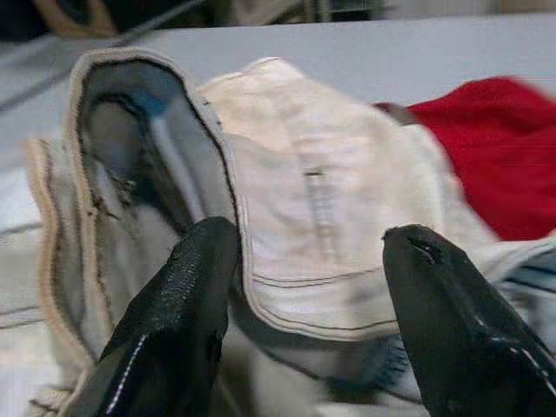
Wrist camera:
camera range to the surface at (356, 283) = 13.8 cm
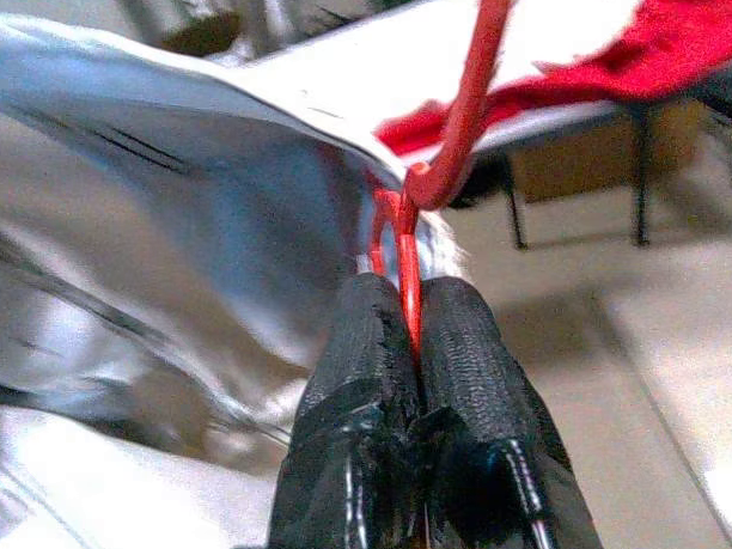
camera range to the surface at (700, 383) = 91.6 cm
